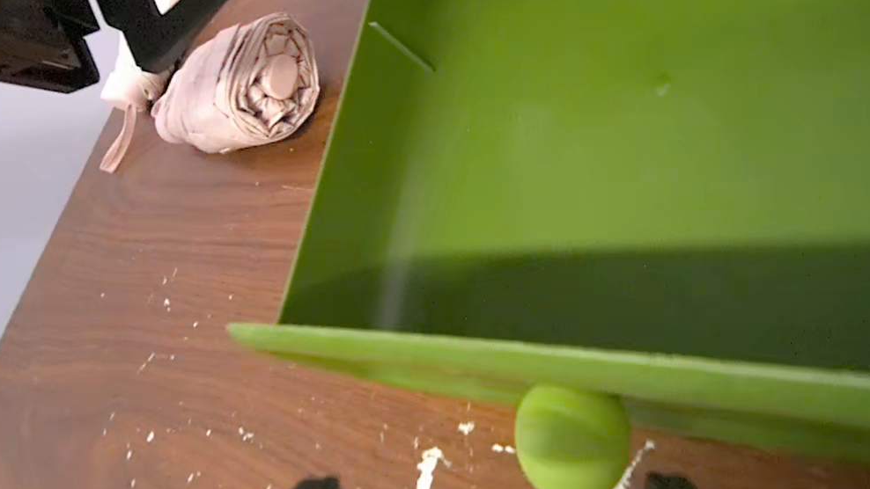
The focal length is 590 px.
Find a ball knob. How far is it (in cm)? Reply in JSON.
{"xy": [570, 442], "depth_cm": 11.1}
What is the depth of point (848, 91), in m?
0.14
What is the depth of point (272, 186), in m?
0.33
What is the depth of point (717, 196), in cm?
14.5
